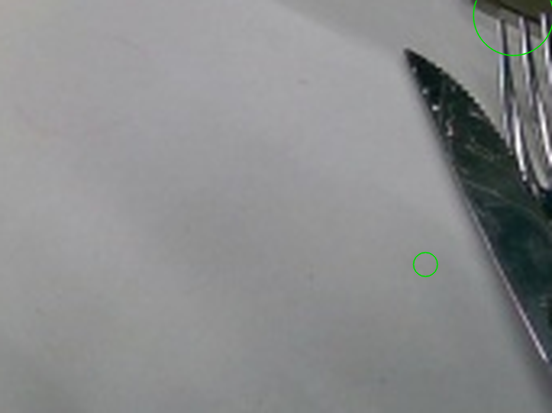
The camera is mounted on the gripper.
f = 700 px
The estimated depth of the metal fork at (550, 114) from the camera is 0.19 m.
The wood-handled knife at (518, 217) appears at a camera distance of 0.16 m.
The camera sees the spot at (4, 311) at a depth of 0.14 m.
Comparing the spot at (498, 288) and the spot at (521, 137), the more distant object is the spot at (521, 137).
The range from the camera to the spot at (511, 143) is 0.18 m.
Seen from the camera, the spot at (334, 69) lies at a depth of 0.19 m.
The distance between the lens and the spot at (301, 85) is 0.19 m.
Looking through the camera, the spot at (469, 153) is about 0.18 m away.
